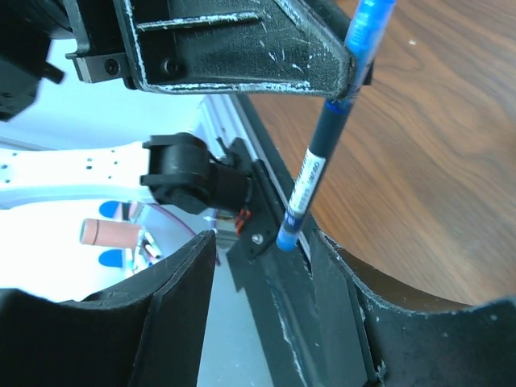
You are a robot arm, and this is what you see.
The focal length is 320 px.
Relative to the gripper, the blue pen located at (x=372, y=18) is on the right.
